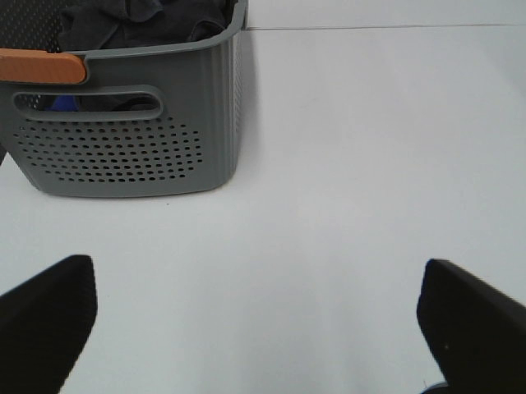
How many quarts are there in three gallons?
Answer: 12 quarts.
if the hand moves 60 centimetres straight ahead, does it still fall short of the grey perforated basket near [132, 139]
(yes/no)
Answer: no
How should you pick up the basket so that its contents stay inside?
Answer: Grip it firmly and keep it level.
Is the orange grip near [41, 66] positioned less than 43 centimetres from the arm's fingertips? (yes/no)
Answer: yes
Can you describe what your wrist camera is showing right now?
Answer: I see a mostly bare white surface with a grey plastic basket at the upper left, holding dark fabric. The basket has small holes in its side and an orange piece on its rim. Two dark gripper fingers reach in from the lower left and right.
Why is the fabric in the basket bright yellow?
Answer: It isn't yellow; the fabric on top is dark.
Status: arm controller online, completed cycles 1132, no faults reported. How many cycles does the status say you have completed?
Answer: The status says I have completed 1132 cycles.
